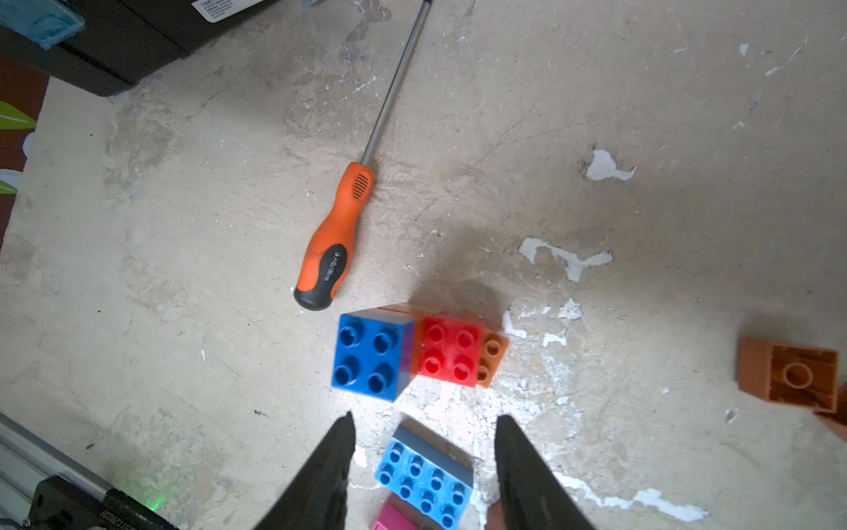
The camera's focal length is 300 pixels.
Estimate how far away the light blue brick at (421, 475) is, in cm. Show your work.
Actual span ≈ 6.3 cm
Edges: (385, 451), (467, 506)
Apparent span = √((467 - 385)² + (506 - 451)²) = 99 px
Depth = focal length · actual span / apparent span = 300 · 6.3 / 99 = 19.1 cm
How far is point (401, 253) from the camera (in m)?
0.24
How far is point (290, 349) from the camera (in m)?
0.25
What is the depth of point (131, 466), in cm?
27.7
